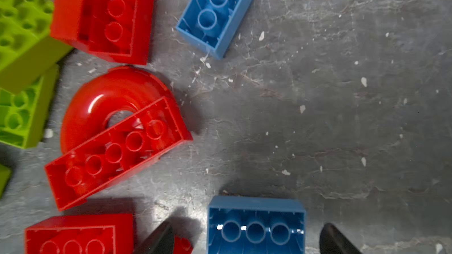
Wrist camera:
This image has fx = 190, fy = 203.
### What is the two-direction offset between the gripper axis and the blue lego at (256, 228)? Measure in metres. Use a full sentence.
The in-plane displacement from the gripper axis to the blue lego at (256, 228) amounts to 0.007 m to the right and 0.031 m down.

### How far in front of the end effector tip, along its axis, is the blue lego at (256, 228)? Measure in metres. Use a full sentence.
For the fingertips to be even with the blue lego at (256, 228), the arm must advance 0.024 m.

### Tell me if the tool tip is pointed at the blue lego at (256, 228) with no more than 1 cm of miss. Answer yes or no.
no

